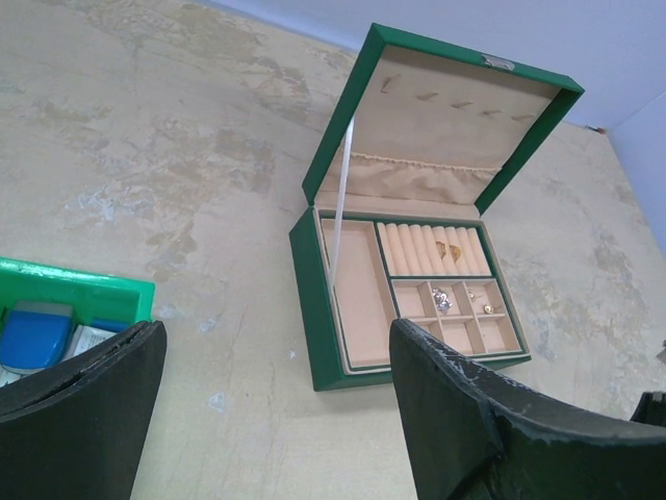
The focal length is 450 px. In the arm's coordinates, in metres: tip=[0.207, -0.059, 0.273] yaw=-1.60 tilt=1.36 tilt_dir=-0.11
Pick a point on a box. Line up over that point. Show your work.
Box: at (446, 115)
Spot straight below the gripper: (171, 434)
Offset right in the picture ≈ 0.194 m
Offset up in the picture ≈ 0.272 m
Picture right, in the arm's axes = (cos(yaw), sin(yaw)) = (cos(-1.60), sin(-1.60)) = (-0.029, -1.000)
Picture up, in the arm's axes = (-sin(yaw), cos(yaw)) = (1.000, -0.029)
Move = offset right × picture right + offset up × picture up = 0.194 × (-0.029, -1.000) + 0.272 × (1.000, -0.029) = (0.266, -0.202) m
New position = tip + move = (0.207, -0.059) + (0.266, -0.202) = (0.473, -0.261) m
Length of the move = √(0.266² + (-0.202)²) = 0.334 m
Lined up already (within 0.02 m)? 0.334 ≥ 0.02, so no
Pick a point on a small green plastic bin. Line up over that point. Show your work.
Small green plastic bin: at (2, 281)
Spot straight below the gripper: (171, 434)
Offset right in the picture ≈ -0.136 m
Offset up in the picture ≈ 0.083 m
Picture right, in the arm's axes = (cos(yaw), sin(yaw)) = (cos(-1.60), sin(-1.60)) = (-0.029, -1.000)
Picture up, in the arm's axes = (-sin(yaw), cos(yaw)) = (1.000, -0.029)
Move = offset right × picture right + offset up × picture up = -0.136 × (-0.029, -1.000) + 0.083 × (1.000, -0.029) = (0.087, 0.134) m
New position = tip + move = (0.207, -0.059) + (0.087, 0.134) = (0.294, 0.075) m
Length of the move = √(0.087² + 0.134²) = 0.160 m
Lined up already (within 0.02 m)? 0.160 ≥ 0.02, so no
